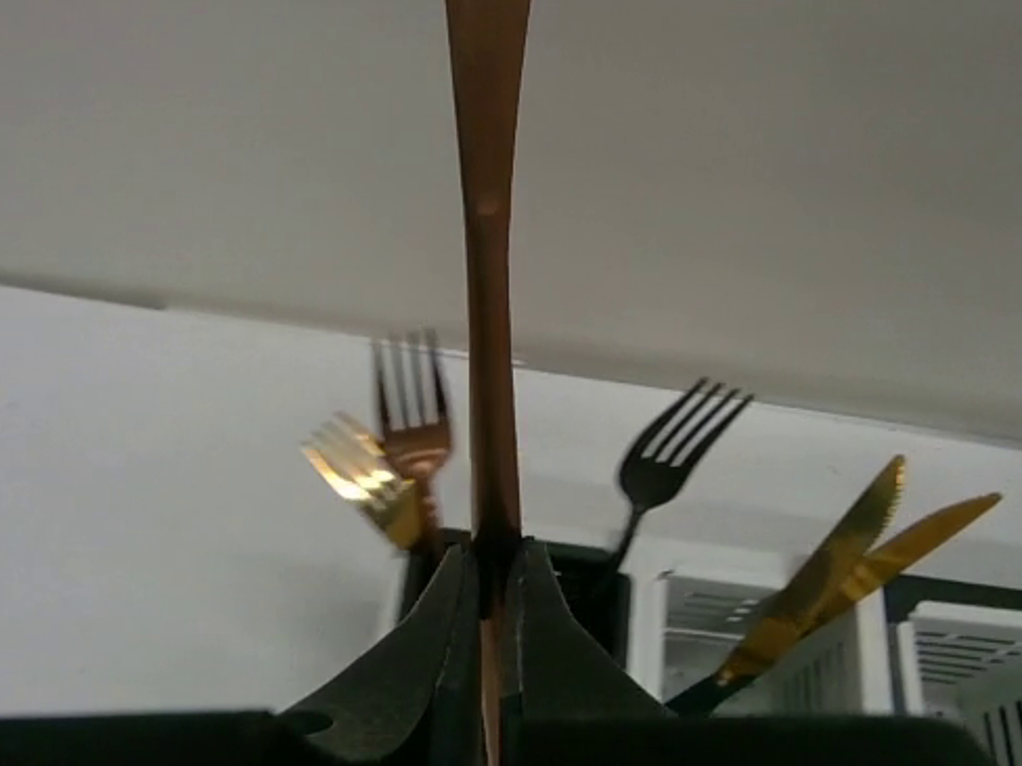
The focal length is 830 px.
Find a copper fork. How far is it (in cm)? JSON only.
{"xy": [413, 402], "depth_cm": 29.2}
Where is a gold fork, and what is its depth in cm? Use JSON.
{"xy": [344, 451], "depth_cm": 29.9}
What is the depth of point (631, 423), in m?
0.50
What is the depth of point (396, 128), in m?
0.37
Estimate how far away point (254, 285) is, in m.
0.48
